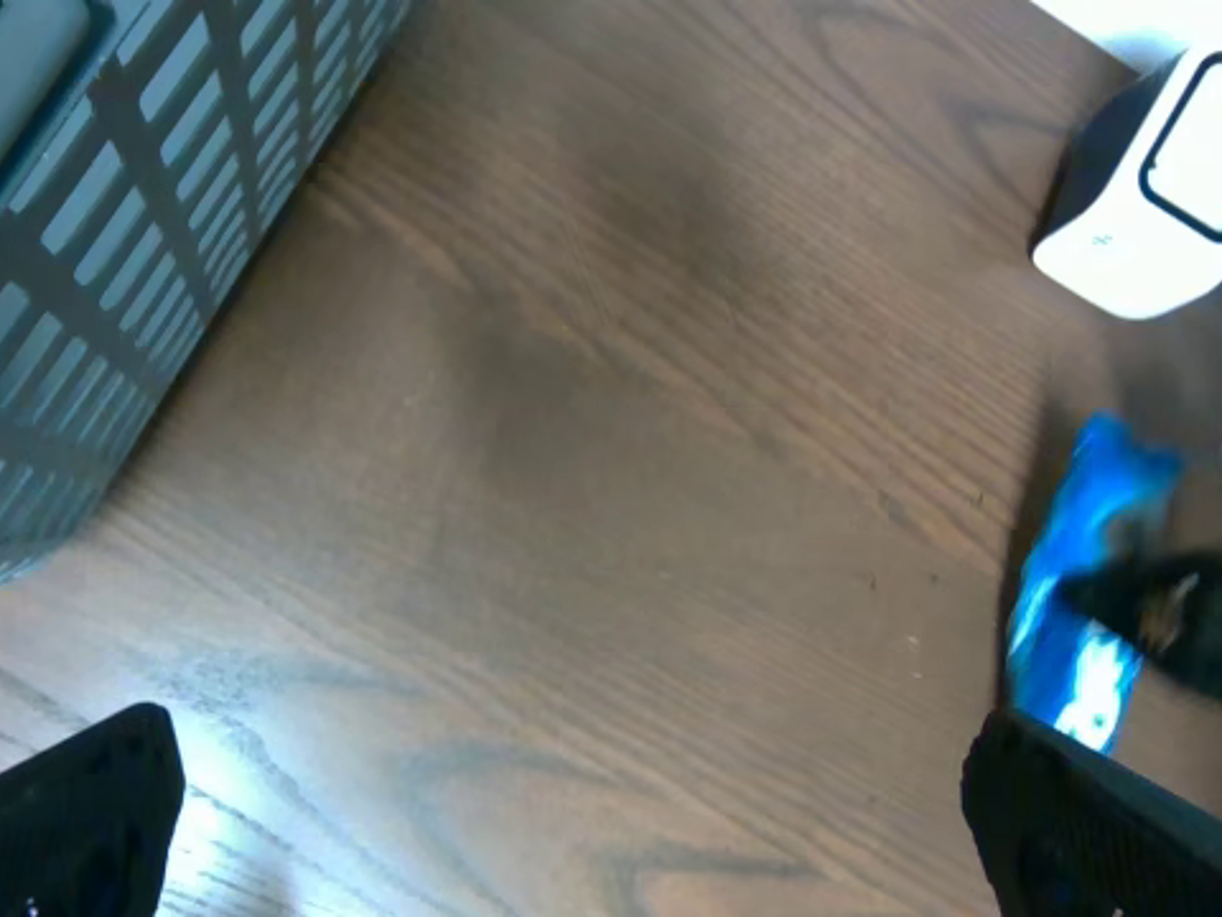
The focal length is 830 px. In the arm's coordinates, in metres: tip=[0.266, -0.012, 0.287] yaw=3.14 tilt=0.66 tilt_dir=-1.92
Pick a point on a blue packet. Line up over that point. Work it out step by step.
Blue packet: at (1067, 663)
Where the gripper would land: (401, 629)
Error right in the image ≈ 0.337 m
Error up in the image ≈ -0.017 m
Image right, in the arm's axes = (cos(yaw), sin(yaw)) = (cos(3.14), sin(3.14)) = (-1.000, 0.002)
Image up, in the arm's axes = (-sin(yaw), cos(yaw)) = (-0.002, -1.000)
Move = error right * image right + error up * image up = 0.337 * (-1.000, 0.002) + (-0.017) * (-0.002, -1.000) = (-0.337, 0.018) m
Goal = tip + move = (0.266, -0.012) + (-0.337, 0.018) = (-0.071, 0.006) m
Length of the move = sqrt((-0.337)^2 + 0.018^2) = 0.337 m
Lined up already (within 0.02 m)? 0.337 >= 0.02, so no
